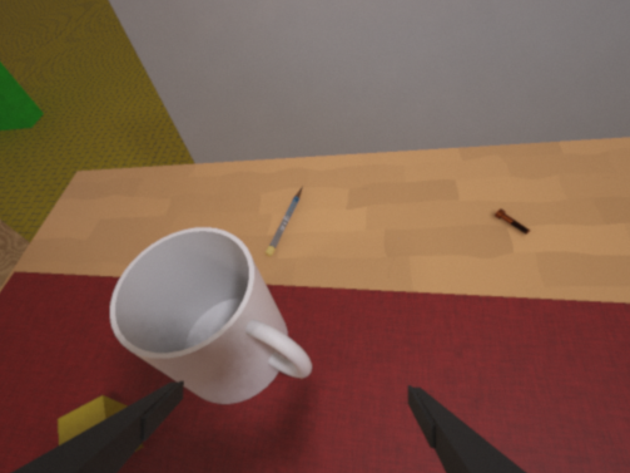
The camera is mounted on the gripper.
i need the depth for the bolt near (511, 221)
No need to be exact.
approximately 33 cm

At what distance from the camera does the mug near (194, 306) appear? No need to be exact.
approximately 31 cm

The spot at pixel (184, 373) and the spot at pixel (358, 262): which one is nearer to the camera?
the spot at pixel (184, 373)

